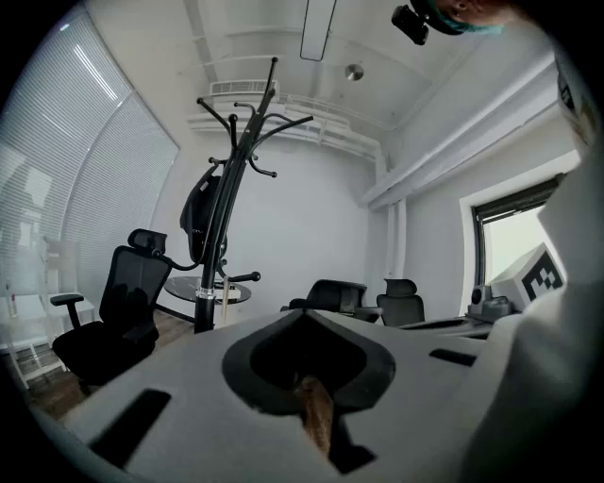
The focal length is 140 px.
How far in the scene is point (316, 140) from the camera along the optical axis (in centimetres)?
171.2

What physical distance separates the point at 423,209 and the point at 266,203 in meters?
1.897

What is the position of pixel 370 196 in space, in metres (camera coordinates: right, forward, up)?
(0.894, 1.724, 0.568)

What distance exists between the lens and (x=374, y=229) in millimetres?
1858

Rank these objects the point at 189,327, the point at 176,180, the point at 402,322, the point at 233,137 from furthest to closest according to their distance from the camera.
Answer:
1. the point at 176,180
2. the point at 189,327
3. the point at 402,322
4. the point at 233,137

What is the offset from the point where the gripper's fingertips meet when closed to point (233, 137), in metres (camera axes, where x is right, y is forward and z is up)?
(-0.170, 0.165, 0.297)

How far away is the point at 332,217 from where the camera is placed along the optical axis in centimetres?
182.4

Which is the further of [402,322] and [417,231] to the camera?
[417,231]

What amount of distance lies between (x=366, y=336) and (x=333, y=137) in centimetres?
224.3

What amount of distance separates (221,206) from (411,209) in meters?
1.953

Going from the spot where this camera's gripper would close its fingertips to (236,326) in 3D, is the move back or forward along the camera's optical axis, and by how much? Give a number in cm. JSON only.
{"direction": "back", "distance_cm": 3.5}

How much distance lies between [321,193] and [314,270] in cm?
101.1

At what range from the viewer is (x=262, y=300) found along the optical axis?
1621mm

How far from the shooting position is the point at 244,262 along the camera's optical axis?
1.661 meters

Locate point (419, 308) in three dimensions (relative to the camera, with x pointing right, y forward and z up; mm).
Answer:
(995, 940, -581)

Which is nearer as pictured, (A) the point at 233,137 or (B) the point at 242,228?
(A) the point at 233,137

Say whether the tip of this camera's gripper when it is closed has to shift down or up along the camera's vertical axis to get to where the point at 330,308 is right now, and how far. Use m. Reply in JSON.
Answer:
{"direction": "down", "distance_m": 0.279}

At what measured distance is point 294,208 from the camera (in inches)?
70.96

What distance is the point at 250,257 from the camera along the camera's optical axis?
1.676 metres

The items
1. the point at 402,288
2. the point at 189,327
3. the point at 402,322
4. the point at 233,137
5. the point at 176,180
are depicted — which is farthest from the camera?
the point at 176,180

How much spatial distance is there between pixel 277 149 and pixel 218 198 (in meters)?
2.053

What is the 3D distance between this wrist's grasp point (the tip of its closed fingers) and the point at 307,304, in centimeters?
63.7

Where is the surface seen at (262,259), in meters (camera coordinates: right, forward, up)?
(-0.478, 1.683, -0.244)

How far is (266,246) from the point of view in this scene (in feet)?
5.606

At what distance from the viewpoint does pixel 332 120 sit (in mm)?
1567

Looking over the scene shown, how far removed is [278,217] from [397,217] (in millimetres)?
1466

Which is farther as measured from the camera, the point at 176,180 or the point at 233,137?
the point at 176,180
